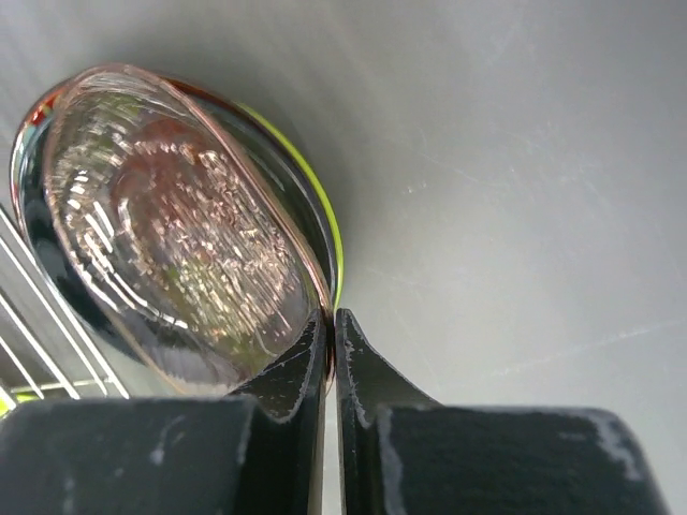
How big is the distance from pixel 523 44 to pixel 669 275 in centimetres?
11.3

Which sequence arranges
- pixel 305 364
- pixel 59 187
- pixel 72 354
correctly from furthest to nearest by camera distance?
pixel 72 354 > pixel 59 187 > pixel 305 364

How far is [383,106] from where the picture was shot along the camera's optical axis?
169mm

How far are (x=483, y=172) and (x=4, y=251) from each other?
0.286 meters

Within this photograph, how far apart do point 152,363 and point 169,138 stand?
0.114 meters

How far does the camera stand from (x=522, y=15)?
144mm

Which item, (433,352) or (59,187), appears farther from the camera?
(433,352)

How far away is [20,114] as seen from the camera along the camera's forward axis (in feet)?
0.691

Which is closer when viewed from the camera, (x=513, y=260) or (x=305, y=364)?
(x=305, y=364)

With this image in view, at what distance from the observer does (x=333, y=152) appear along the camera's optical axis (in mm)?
183

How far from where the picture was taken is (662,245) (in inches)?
6.65

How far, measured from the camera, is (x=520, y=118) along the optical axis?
0.160m

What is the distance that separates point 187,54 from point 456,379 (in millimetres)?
204

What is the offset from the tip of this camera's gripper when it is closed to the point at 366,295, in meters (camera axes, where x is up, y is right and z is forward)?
(0.003, 0.015, 0.064)

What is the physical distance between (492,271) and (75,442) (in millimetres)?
183

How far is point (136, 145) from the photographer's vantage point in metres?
0.167

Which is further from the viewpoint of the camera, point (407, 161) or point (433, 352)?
point (433, 352)

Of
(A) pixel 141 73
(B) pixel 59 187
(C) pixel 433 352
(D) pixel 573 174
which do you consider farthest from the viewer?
(C) pixel 433 352

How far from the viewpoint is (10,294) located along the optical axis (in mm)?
280

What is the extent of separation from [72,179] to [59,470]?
18.9cm

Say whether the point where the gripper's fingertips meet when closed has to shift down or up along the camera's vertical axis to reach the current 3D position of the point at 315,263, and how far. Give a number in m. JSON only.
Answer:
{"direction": "up", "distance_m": 0.019}

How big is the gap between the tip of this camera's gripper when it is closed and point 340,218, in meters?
0.062

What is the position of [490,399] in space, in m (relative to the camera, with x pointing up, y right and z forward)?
(-0.075, 0.079, 0.226)

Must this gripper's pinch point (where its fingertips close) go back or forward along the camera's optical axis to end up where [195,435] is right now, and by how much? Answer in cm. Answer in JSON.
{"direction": "back", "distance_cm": 11.7}

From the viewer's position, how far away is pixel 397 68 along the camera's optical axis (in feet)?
0.529

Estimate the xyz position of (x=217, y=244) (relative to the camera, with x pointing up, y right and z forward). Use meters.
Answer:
(0.007, -0.053, 0.178)

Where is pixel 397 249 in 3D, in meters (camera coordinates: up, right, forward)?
(0.005, 0.025, 0.197)
